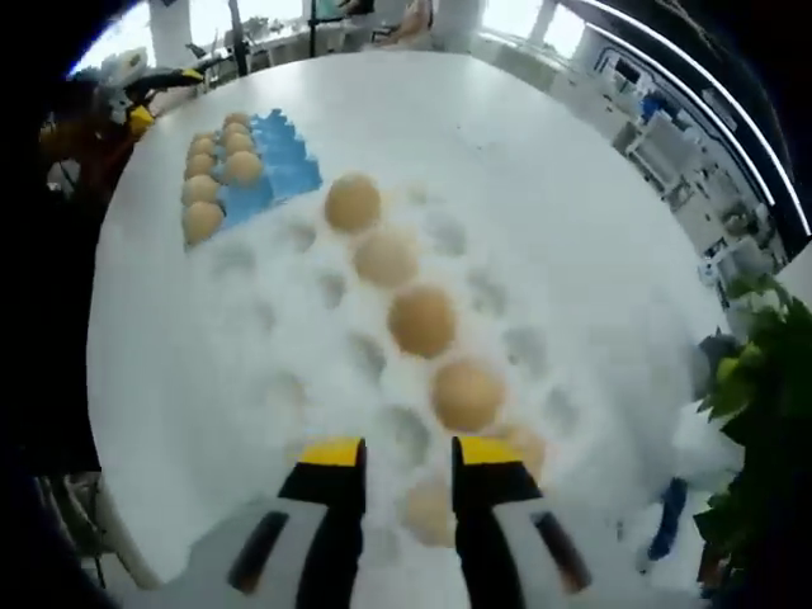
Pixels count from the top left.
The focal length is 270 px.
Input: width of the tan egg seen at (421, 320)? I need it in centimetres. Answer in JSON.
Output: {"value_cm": 3.8}
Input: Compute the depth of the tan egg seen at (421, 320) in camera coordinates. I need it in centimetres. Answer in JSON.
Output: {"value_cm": 15.0}
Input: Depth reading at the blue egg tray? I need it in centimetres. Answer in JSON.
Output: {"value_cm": 21.4}
